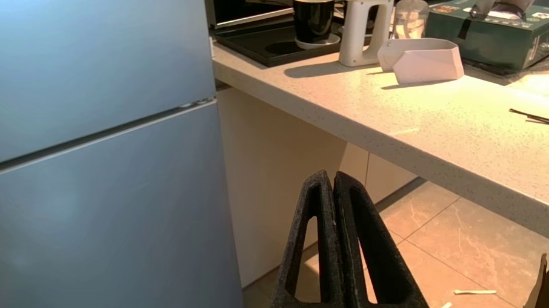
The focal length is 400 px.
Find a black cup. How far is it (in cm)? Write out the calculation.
Pixel: (312, 5)
Edge pixels: (294, 18), (331, 18)
Apparent size = 331 - 294 = 37 px
Physical size ≈ 8.0 cm
Distance from the camera = focal length · physical size / apparent size = 400 · 8.0 / 37 = 86.5 cm
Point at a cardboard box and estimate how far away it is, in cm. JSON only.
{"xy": [508, 43], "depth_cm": 73.3}
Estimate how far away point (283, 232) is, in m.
1.300
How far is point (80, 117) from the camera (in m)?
0.649
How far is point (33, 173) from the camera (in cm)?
63.8
